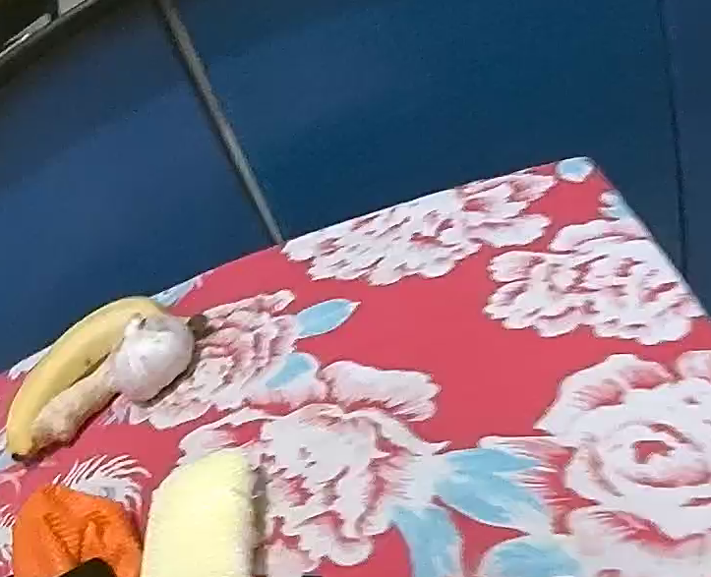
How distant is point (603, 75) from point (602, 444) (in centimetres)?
50.6

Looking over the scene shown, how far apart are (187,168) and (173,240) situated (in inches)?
2.99

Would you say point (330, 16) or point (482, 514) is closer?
point (482, 514)

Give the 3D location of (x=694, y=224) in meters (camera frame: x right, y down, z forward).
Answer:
(0.424, -0.102, 0.688)

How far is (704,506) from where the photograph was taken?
16.4cm

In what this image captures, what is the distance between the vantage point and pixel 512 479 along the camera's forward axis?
8.05 inches

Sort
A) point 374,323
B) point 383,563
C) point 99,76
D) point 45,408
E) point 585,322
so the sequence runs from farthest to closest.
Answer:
point 99,76, point 45,408, point 374,323, point 585,322, point 383,563

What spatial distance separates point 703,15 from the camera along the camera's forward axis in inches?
21.79

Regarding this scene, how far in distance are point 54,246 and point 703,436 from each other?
0.587 metres

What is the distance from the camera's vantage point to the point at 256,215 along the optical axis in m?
0.603

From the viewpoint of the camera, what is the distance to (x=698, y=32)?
1.849 feet

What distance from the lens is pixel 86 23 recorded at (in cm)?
47.6

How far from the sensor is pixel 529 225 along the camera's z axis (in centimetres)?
34.7

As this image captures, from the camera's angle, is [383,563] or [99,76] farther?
[99,76]

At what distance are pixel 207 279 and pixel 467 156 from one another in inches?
11.85

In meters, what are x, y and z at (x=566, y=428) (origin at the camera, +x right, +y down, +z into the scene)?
(0.080, 0.051, 0.215)

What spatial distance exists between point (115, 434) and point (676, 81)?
646 millimetres

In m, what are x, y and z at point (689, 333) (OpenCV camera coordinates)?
(0.141, 0.014, 0.230)

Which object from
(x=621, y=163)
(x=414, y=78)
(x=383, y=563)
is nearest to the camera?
(x=383, y=563)

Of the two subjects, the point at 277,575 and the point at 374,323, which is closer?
the point at 277,575

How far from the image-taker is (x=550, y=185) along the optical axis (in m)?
0.382

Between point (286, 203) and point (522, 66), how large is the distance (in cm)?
27.1

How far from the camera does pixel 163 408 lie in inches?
13.03
